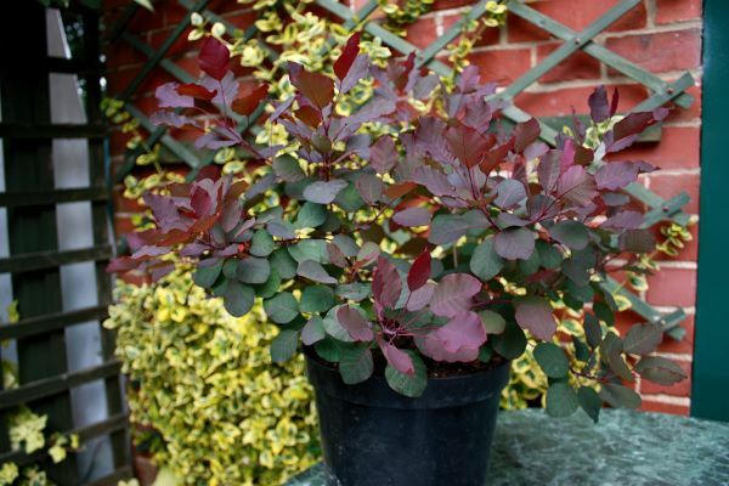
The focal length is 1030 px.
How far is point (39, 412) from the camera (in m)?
2.16
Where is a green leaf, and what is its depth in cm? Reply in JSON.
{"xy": [660, 371], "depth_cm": 119.5}
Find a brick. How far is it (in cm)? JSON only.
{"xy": [575, 100], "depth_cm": 172.8}
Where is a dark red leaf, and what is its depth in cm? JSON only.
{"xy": [386, 283], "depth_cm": 104.3}
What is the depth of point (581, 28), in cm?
170.0
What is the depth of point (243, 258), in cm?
115.0
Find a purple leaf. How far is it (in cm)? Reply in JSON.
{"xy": [456, 339], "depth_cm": 101.7}
